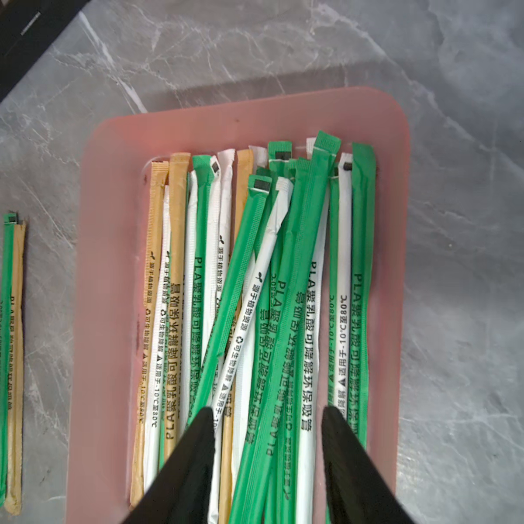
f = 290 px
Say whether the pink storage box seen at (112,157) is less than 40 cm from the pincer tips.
Yes

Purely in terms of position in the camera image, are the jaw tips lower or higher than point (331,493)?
Higher

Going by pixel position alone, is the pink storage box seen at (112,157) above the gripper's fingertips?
Yes

